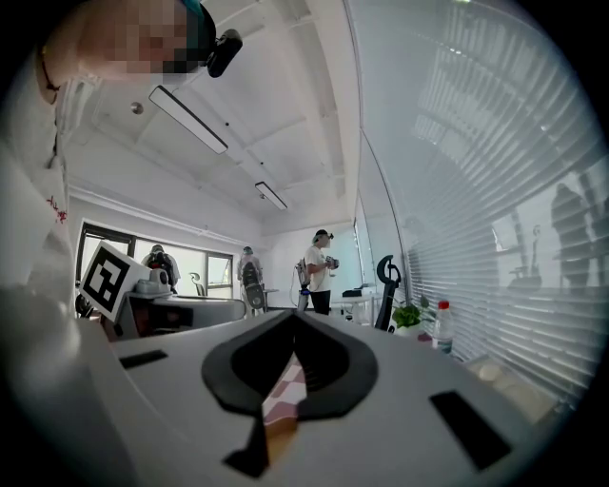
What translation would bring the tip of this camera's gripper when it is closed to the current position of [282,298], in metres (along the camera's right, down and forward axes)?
(-0.482, 1.664, 4.159)

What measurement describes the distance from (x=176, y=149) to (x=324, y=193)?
3768mm

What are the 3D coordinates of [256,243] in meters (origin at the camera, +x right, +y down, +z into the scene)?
(-1.284, 0.009, 4.347)

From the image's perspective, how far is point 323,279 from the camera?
1.91m

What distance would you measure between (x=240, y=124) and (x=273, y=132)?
22.86 inches

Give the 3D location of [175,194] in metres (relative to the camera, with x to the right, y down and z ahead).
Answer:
(-2.351, -0.929, 2.197)

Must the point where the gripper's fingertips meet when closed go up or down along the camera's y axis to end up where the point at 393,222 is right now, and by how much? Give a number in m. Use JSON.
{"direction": "up", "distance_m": 0.206}

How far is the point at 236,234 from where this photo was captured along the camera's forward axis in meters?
3.71

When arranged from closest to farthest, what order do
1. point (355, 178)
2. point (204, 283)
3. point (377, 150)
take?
point (377, 150) → point (355, 178) → point (204, 283)

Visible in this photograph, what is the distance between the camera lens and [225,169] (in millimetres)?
2543

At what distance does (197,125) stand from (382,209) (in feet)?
7.37

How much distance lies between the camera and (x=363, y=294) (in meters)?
1.77

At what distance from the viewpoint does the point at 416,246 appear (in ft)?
2.20

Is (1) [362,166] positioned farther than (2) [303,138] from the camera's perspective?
No

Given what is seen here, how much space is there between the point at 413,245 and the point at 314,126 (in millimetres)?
2404

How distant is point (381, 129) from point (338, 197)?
365.6 cm

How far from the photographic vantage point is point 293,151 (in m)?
2.62

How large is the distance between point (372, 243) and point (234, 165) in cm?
280.7

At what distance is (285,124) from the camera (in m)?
2.01

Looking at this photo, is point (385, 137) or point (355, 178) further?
point (355, 178)

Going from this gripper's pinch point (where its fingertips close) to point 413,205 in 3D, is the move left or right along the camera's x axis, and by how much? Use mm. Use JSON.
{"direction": "right", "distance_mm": 621}

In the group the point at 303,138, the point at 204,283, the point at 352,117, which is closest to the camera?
the point at 352,117

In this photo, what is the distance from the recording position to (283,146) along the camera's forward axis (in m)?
2.48

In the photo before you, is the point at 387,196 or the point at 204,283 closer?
the point at 387,196

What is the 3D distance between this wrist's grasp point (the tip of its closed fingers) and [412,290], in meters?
1.01

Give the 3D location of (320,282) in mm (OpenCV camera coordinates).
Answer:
(300, 533, 1894)

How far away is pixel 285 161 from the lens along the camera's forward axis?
284.5cm
